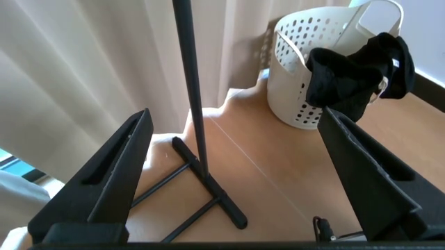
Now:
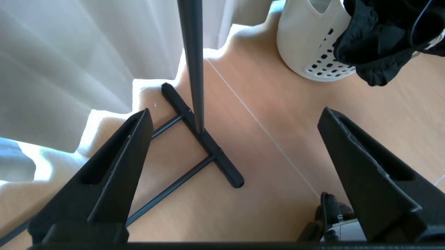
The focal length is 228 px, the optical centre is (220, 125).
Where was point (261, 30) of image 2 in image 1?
[254, 92]
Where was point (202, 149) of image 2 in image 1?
[207, 192]
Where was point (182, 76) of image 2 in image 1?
[189, 130]
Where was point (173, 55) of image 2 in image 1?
[181, 110]
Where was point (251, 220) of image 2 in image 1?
out of view
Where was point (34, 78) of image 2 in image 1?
[77, 128]
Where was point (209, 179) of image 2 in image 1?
[214, 221]
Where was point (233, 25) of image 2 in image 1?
[230, 89]
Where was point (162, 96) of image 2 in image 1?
[172, 148]
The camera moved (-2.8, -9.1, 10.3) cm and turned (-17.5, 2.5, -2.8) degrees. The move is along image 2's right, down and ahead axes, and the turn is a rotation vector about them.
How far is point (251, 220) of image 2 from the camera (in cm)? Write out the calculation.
Match in image 1: out of view, so can't triangulate
Estimated depth ≈ 67.0 cm
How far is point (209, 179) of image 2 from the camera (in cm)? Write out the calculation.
Match in image 1: (214, 221)
Lens distortion: small
With the camera's turn undone = (214, 221) rotated by (17.5, -2.5, 2.8) degrees = (202, 146)
Parallax in y = 146 − 179 = -33 px
Pixels from centre = 146 − 125 = 21 px
Depth = (focal length × move down − pixels from centre × move ahead) / parallax = (228 × (-9.1) − 21 × 10.3) / (-33) = (-2074.8 − 216.3) / (-33) = -2291.1 / (-33) = 69.4 cm
